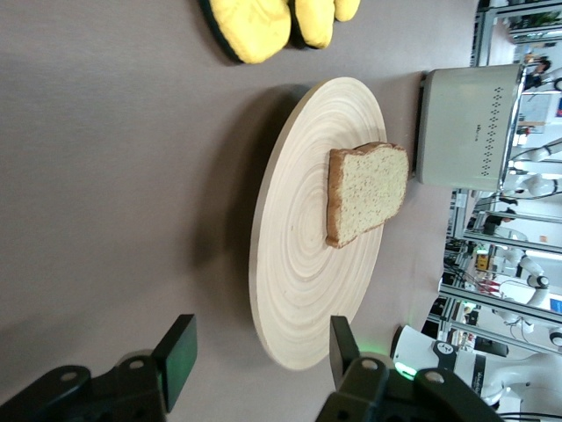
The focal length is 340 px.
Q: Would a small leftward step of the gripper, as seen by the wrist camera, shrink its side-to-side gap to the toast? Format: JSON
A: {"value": "no"}
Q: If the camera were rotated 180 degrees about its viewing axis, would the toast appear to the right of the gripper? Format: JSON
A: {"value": "no"}
